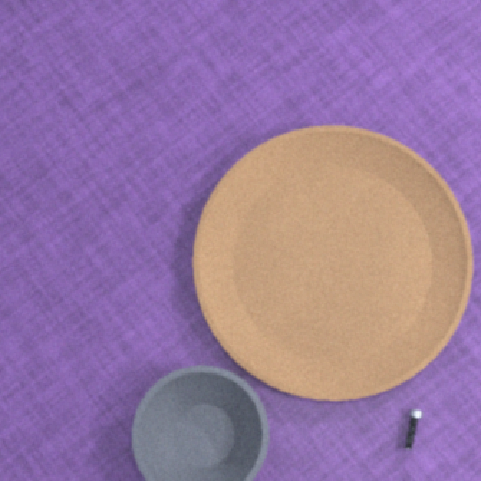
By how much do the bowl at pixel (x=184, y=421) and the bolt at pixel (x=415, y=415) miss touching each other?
8 centimetres
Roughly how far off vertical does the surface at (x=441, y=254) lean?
68°
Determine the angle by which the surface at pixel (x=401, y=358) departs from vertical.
66°
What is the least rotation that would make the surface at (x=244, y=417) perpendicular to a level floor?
42°
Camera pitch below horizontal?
78°
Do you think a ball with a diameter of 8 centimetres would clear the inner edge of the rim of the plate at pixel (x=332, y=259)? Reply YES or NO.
YES
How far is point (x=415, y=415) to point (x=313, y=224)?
13 centimetres
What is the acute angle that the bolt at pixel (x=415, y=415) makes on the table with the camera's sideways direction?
76°
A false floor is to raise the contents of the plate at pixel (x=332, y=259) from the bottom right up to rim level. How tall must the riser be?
1 centimetre
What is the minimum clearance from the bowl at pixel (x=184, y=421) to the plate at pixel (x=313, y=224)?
1 centimetre
